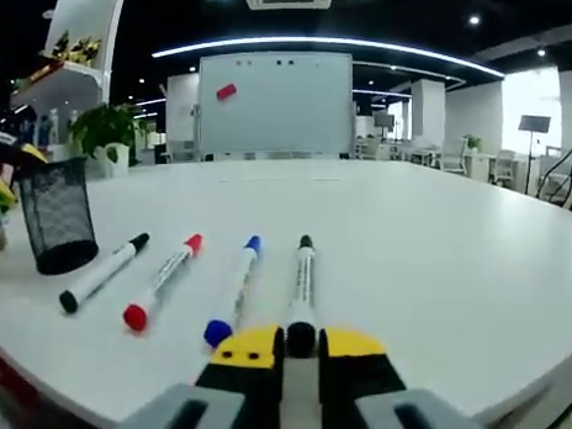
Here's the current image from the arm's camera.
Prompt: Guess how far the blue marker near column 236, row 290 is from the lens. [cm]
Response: Roughly 14.7 cm from the viewpoint.

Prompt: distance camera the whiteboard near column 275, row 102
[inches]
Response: It's roughly 53.3 in from the lens.

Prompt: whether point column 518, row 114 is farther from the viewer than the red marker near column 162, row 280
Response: Yes.

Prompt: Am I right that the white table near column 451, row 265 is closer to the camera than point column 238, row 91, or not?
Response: Yes.

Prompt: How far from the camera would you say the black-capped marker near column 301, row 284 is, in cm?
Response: 16.1 cm from the camera.

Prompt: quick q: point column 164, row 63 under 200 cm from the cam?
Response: No.

